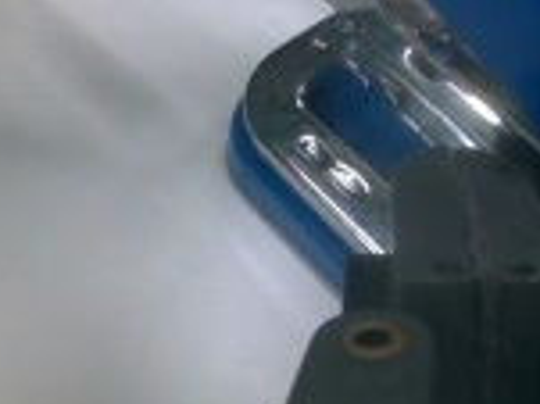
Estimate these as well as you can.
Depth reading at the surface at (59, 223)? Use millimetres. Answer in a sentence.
The camera is separated from the surface at (59, 223) by 138 millimetres.

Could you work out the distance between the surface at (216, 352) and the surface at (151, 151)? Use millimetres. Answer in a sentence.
distance from the surface at (216, 352) to the surface at (151, 151) is roughly 42 millimetres

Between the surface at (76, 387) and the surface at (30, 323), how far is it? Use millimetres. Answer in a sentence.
A string stretched from the surface at (30, 323) to the surface at (76, 387) would measure 14 millimetres.

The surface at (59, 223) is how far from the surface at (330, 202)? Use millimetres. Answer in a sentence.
In the real scene, the surface at (330, 202) and the surface at (59, 223) are separated by 50 millimetres, point to point.

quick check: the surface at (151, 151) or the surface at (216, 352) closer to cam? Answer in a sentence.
In this photo, of the surface at (151, 151) and the surface at (216, 352), the one closer to the camera is the surface at (216, 352).

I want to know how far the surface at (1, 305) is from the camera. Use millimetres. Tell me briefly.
The camera depth at the surface at (1, 305) is 130 millimetres.

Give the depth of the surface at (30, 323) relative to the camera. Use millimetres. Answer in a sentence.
In camera coordinates, the surface at (30, 323) has a depth of 128 millimetres.

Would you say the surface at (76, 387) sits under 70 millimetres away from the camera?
Nope

